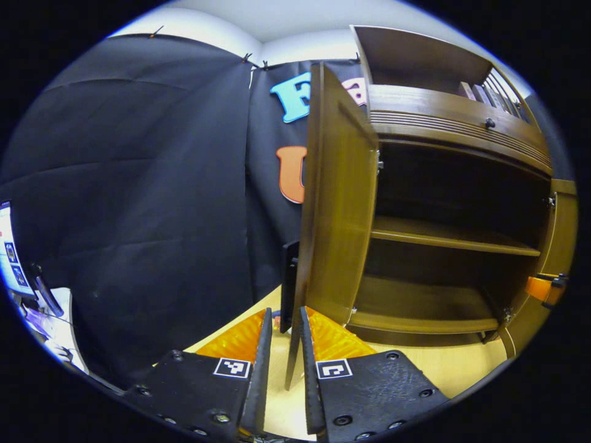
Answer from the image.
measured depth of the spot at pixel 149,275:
0.557 m
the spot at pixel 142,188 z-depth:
0.506 m
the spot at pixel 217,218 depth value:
0.768 m
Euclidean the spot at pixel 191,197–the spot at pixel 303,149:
0.537 m
